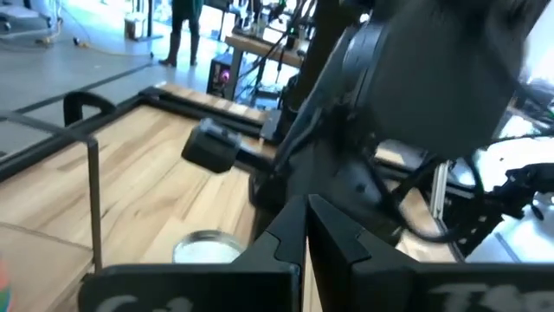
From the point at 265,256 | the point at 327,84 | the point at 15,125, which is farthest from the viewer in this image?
the point at 15,125

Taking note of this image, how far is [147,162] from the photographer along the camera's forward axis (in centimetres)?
50.6

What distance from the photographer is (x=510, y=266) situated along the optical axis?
0.115 ft

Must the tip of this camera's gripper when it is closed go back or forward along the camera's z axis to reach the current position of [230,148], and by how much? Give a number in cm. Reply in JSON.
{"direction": "forward", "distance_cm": 7.7}

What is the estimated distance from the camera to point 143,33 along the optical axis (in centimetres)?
422.4

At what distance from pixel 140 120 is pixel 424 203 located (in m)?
0.680

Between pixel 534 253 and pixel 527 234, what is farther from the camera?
pixel 527 234

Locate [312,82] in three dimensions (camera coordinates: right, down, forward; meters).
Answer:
(0.066, -0.155, 0.571)

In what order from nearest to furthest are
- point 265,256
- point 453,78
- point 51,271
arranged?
point 265,256 < point 453,78 < point 51,271

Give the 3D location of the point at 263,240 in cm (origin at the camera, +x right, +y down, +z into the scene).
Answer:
(-0.4, 2.0, 6.9)

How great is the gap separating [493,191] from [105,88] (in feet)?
9.866

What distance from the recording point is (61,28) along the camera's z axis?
3.582 metres

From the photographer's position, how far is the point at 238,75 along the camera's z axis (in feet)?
6.917

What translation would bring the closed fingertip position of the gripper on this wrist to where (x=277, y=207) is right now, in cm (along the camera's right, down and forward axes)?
(-1.2, 1.5, 9.1)

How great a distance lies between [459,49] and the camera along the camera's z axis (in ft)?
0.363

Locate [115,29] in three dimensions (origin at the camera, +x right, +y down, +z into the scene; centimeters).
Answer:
(-254.1, -201.2, 429.8)

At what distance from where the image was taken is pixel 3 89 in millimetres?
2146

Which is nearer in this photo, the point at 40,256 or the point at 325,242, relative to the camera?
the point at 325,242

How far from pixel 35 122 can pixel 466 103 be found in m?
0.297

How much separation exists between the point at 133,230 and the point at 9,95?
2584mm

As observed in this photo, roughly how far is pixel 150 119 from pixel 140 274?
0.672 metres

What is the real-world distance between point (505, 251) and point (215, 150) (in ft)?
9.062

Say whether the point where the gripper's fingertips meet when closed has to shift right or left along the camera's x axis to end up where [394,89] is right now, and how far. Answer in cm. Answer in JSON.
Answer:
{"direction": "right", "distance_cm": 3.8}

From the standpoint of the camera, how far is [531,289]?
0.036 meters

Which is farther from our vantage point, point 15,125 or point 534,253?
point 534,253

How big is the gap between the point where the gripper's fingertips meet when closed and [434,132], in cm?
6.6

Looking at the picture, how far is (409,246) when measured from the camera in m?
0.508
